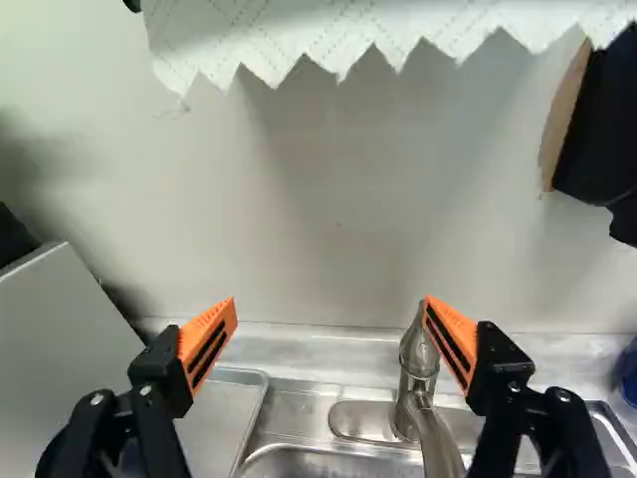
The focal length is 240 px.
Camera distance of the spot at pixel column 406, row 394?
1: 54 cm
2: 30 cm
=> 2
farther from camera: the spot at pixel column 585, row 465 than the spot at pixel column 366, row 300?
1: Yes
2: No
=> 2
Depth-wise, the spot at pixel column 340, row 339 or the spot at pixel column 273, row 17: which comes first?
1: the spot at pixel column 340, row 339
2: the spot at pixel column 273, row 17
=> 2
